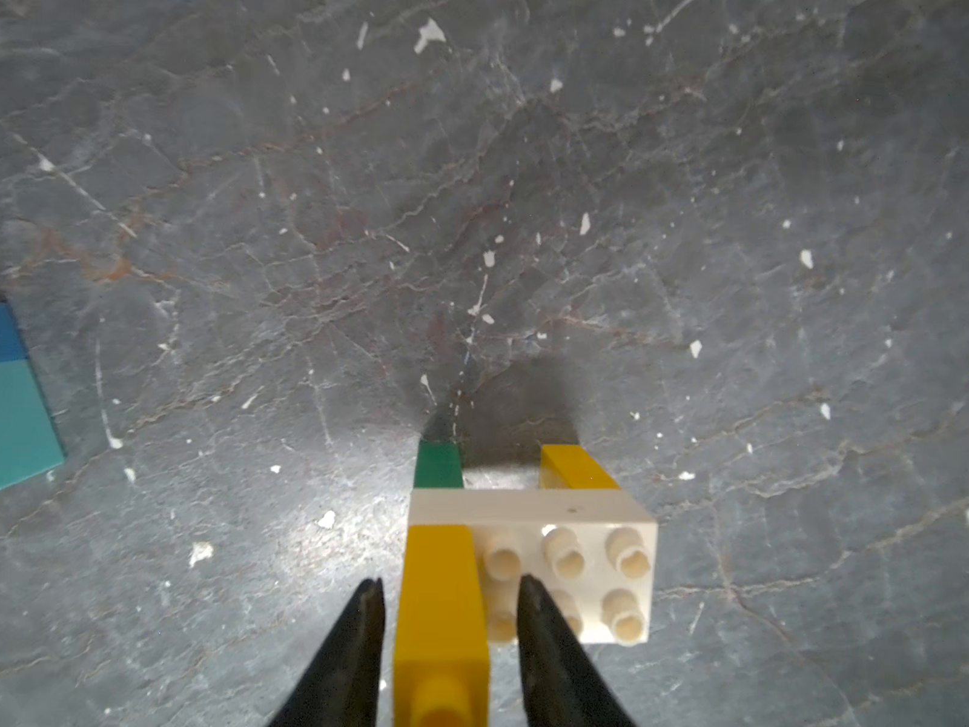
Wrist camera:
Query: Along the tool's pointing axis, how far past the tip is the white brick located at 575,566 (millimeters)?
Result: 11 mm
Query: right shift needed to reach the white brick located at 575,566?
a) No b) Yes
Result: b) Yes
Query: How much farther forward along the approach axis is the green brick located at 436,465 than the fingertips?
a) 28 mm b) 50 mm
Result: b) 50 mm
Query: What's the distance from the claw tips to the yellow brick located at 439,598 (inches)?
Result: 0.6 in
